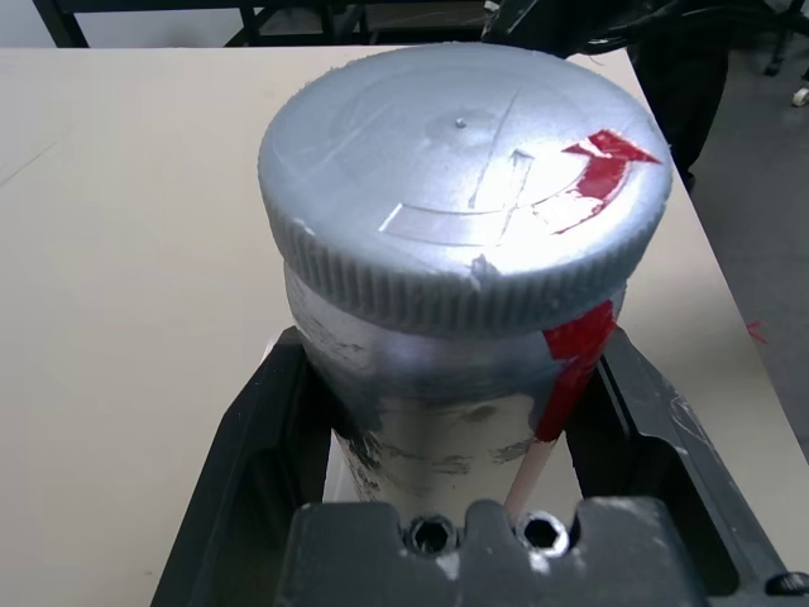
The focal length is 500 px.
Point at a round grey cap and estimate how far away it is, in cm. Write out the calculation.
Location: (456, 189)
Edge pixels: (261, 188), (669, 188)
Size in the image = 669 - 261 = 408 px
True size ≈ 6.1 cm
Distance = focal length * true size / size in the image = 500 * 6.1 / 408 = 7.5 cm
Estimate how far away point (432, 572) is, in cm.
6.1
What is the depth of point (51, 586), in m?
0.206
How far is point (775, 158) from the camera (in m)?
1.759
